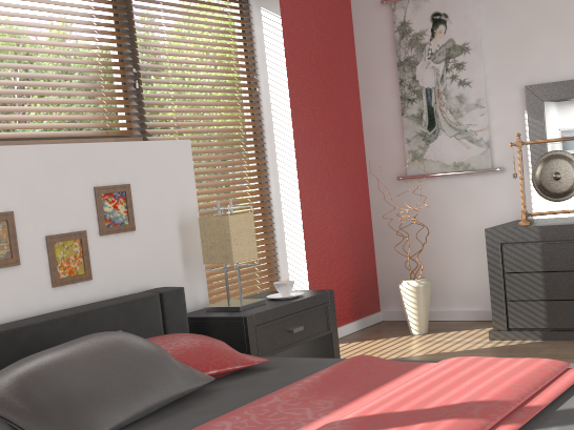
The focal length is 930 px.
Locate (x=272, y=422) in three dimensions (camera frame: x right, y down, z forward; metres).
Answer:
(-0.04, 0.56, 2.51)

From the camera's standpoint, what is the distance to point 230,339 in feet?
13.1

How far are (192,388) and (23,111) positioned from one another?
5.11 feet

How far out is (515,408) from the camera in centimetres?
239

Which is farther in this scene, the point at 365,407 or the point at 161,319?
the point at 161,319

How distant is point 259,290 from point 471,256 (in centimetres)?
132

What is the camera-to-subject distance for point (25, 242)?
3.59m

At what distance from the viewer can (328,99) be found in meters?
5.61

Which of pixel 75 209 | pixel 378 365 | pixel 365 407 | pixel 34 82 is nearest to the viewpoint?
pixel 365 407

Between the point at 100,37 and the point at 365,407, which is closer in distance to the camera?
the point at 365,407

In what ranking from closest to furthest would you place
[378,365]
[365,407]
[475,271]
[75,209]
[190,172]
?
[365,407]
[378,365]
[75,209]
[190,172]
[475,271]

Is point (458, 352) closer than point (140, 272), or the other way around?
point (140, 272)

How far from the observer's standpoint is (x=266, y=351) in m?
4.04

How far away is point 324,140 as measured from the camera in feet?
18.2

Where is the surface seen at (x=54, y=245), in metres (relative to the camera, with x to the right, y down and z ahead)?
(-0.89, 0.12, 3.69)

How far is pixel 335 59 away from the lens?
571 cm

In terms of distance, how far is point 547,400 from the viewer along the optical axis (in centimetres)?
244

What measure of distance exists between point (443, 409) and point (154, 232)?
6.88 feet

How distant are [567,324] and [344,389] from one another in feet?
7.58

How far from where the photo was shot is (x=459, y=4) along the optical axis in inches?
215

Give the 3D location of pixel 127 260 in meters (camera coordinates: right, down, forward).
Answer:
(-0.67, 0.19, 4.01)

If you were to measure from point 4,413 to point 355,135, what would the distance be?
3591 millimetres

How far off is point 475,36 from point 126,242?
2.55m
